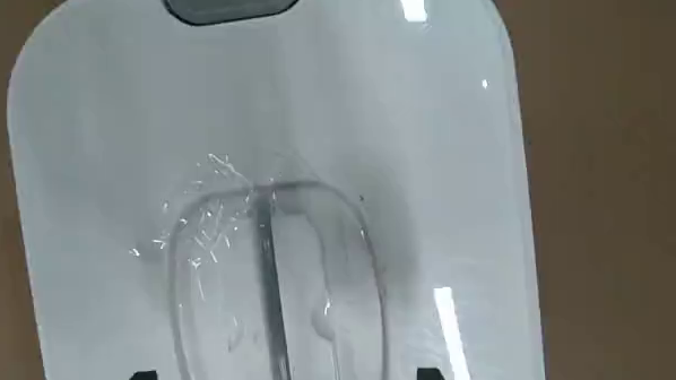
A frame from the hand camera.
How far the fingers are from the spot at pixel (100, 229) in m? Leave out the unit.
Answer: 0.110
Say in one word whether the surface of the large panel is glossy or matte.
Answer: Glossy
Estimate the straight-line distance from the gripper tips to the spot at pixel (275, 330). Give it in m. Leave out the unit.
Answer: 0.042
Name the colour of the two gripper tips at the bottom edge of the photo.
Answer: black
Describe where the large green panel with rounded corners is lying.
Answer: The large panel with rounded corners is white, not green, and it lies against a brown background.
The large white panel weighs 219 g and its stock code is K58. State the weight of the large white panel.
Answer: 219 g
